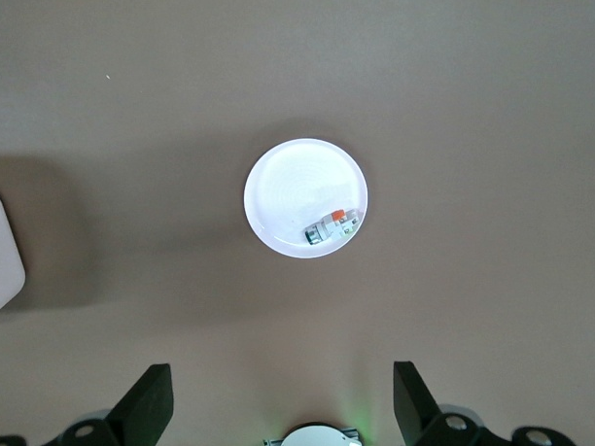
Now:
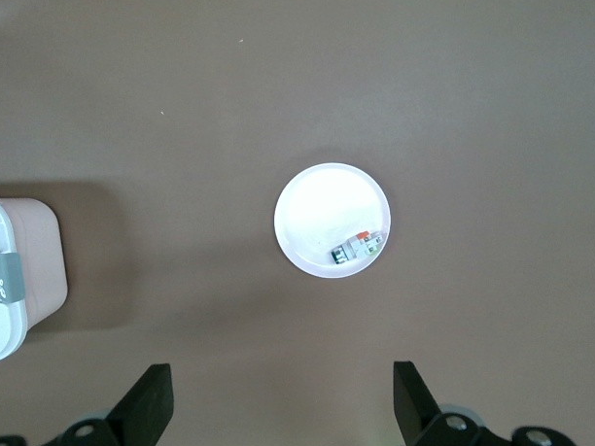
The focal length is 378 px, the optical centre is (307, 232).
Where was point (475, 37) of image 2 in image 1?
out of view
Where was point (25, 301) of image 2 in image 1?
out of view
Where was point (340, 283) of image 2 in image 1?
[315, 262]
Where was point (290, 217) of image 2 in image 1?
[261, 195]
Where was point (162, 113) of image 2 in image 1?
[108, 77]
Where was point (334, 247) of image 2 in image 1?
[309, 226]
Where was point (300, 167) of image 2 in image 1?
[271, 142]
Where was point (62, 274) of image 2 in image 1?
[16, 258]
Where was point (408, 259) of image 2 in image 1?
[385, 237]
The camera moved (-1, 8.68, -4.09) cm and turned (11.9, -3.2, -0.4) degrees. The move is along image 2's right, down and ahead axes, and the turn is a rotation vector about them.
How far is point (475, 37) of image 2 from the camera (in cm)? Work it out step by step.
Match in image 1: out of view, so can't triangulate
Estimated depth ≈ 56.6 cm
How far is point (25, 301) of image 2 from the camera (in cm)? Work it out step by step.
Match in image 1: out of view, so can't triangulate
Estimated depth ≈ 50.5 cm
